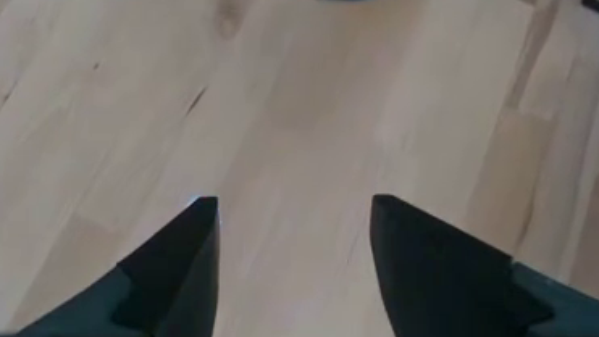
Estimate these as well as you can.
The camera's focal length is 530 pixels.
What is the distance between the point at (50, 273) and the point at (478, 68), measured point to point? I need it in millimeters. approx. 397mm
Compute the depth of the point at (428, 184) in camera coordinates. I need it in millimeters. approx. 446mm
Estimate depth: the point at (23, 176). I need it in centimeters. approx. 38.8cm
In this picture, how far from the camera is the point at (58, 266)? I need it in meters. approx. 0.379m
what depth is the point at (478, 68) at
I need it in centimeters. approx. 47.9cm
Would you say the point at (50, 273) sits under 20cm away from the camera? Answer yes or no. no
